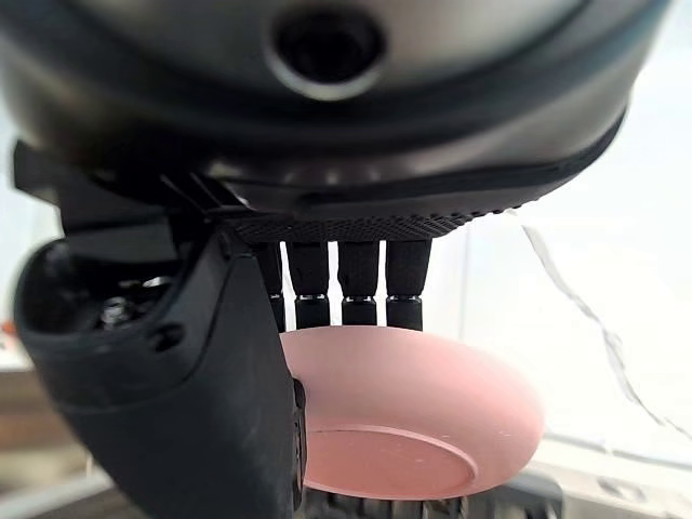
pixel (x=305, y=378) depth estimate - 4.2 inches
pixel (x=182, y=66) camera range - 1.7 inches
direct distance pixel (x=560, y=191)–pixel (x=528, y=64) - 17.0 inches
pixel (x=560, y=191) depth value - 15.8 inches
